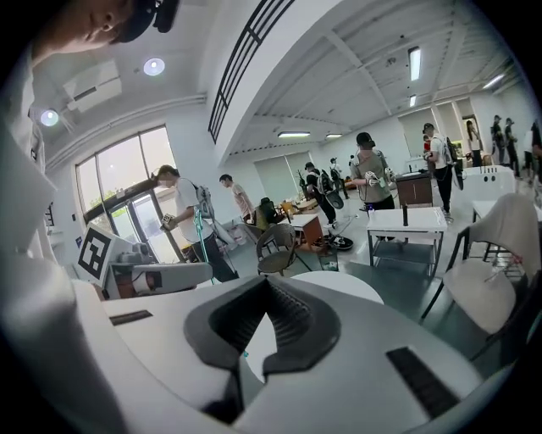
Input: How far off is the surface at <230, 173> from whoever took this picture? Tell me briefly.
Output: The distance between the lens and the surface at <230, 173> is 406.8 centimetres.
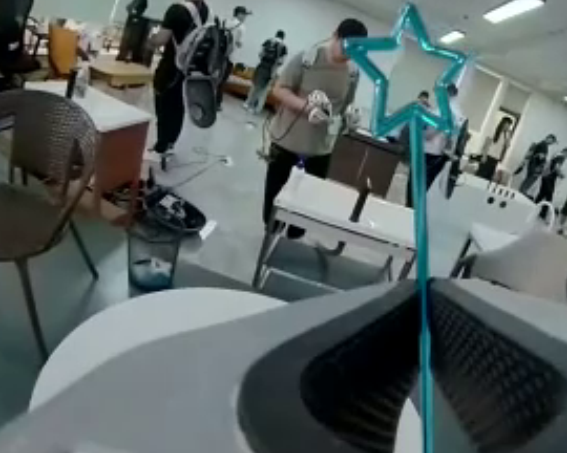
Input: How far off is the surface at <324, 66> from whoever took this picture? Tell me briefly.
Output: The distance between the lens and the surface at <324, 66> is 183.2 centimetres.
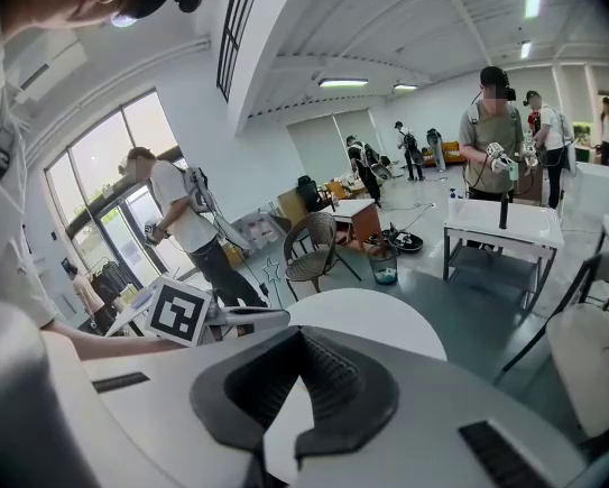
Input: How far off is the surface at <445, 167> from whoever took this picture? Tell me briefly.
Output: The distance between the lens and the surface at <445, 167> is 403.3 centimetres.
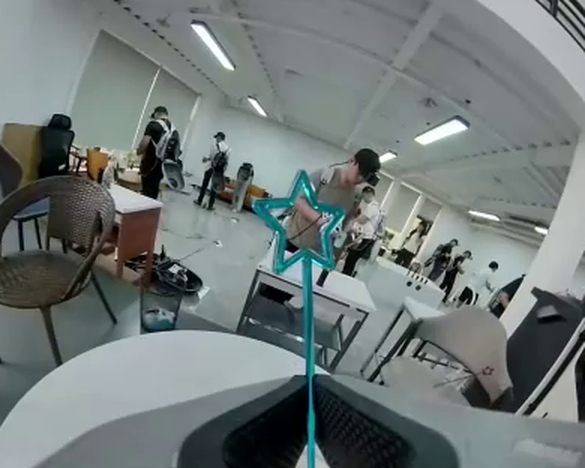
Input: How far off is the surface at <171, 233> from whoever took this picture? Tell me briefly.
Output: The distance between the lens and the surface at <171, 233> is 303.4 centimetres.
